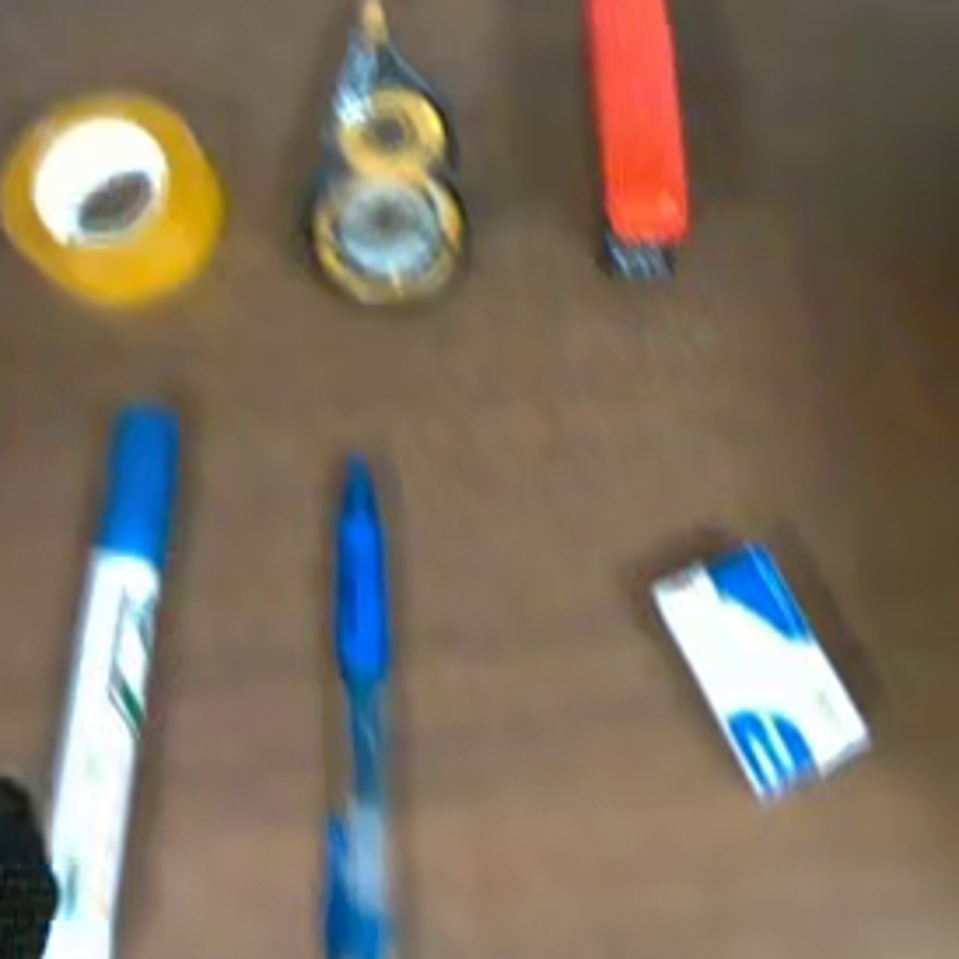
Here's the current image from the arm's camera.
Q: Would a ruler show the yellow tape roll seen at (110, 197) as wider than 13 centimetres? Return a boolean.
A: False
Q: Please report the distance between the lens and the yellow tape roll seen at (110, 197). [cm] Digits only.
A: 31.8
